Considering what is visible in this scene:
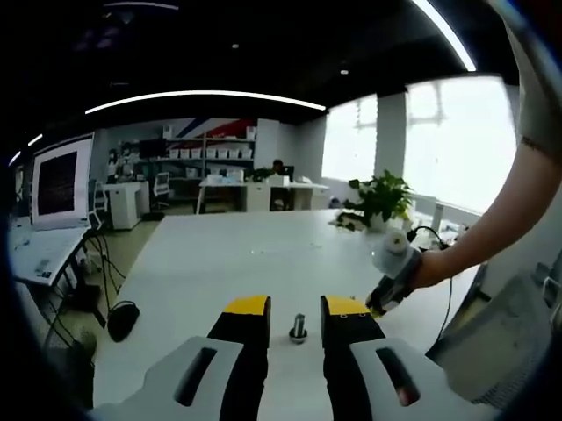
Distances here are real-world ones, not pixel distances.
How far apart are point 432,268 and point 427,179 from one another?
2607 millimetres

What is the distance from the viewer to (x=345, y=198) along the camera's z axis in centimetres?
388.1

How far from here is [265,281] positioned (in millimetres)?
505

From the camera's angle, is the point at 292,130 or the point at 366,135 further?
the point at 292,130

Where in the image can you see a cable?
(449,303)

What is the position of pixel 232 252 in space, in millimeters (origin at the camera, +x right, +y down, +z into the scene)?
(-229, 142, 660)

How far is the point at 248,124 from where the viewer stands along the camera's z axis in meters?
5.350

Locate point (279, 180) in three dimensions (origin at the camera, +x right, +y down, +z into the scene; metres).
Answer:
(-0.248, -0.617, 3.333)

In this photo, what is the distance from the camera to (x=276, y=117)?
5.529 metres

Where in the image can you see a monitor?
(61, 180)

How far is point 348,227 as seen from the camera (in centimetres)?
94.6

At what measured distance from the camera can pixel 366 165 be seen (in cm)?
331.0

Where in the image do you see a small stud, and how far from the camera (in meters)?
(298, 327), 0.294 meters

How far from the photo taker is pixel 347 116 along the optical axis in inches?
145.46

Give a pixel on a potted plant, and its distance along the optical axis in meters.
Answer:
(382,197), 0.961 meters

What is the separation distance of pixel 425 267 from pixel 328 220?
37.50 inches

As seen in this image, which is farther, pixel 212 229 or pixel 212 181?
pixel 212 181

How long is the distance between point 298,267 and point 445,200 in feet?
7.955

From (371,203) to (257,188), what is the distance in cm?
241.7

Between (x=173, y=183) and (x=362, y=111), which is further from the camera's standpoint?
(x=173, y=183)

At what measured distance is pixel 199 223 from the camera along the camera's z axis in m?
0.941
